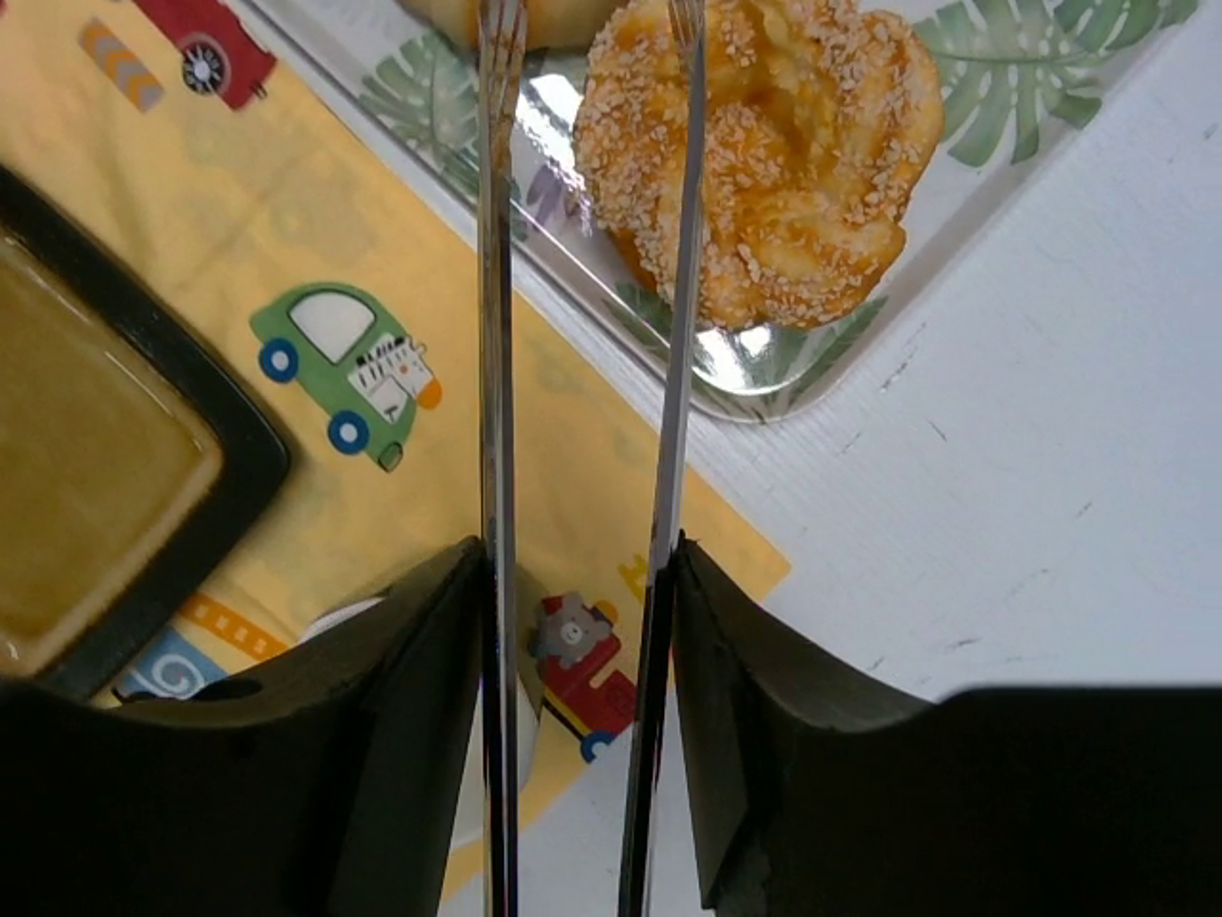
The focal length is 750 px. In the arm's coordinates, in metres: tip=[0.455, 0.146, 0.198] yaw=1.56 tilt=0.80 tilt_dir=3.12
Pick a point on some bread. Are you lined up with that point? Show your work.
Bread: pixel (825, 94)
Spot straight below the gripper: (595, 472)
Error right in the picture ≈ 0.073 m
Error up in the picture ≈ 0.126 m
Picture right, in the arm's axes = (cos(yaw), sin(yaw)) = (cos(1.56), sin(1.56)) = (0.011, 1.000)
Picture up, in the arm's axes = (-sin(yaw), cos(yaw)) = (-1.000, 0.011)
Move = error right × picture right + error up × picture up = 0.073 × (0.011, 1.000) + 0.126 × (-1.000, 0.011) = (-0.125, 0.074) m
Target = tip + move = (0.455, 0.146) + (-0.125, 0.074) = (0.330, 0.220) m
Distance to move = √((-0.125)² + 0.074²) = 0.145 m
Lined up (within 0.02 m)? 0.145 ≥ 0.02, so no
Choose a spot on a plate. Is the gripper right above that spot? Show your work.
Plate: pixel (1028, 67)
Spot straight below the gripper: (595, 472)
Error right in the picture ≈ 0.177 m
Error up in the picture ≈ 0.168 m
Picture right, in the arm's axes = (cos(yaw), sin(yaw)) = (cos(1.56), sin(1.56)) = (0.011, 1.000)
Picture up, in the arm's axes = (-sin(yaw), cos(yaw)) = (-1.000, 0.011)
Move = error right × picture right + error up × picture up = 0.177 × (0.011, 1.000) + 0.168 × (-1.000, 0.011) = (-0.166, 0.179) m
Target = tip + move = (0.455, 0.146) + (-0.166, 0.179) = (0.289, 0.325) m
Distance to move = √((-0.166)² + 0.179²) = 0.244 m
Lined up (within 0.02 m)? 0.244 ≥ 0.02, so no
